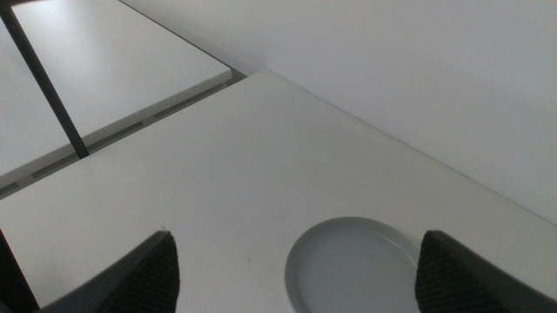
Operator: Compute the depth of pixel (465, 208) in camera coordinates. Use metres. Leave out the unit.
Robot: 0.583
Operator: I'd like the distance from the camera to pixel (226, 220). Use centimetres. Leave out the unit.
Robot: 59.3
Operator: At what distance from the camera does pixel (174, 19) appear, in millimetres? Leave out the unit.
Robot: 1130
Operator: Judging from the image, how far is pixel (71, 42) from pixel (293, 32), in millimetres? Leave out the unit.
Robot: 631
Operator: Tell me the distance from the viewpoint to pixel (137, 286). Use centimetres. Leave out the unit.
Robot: 8.7
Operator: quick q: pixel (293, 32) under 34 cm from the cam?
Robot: No.
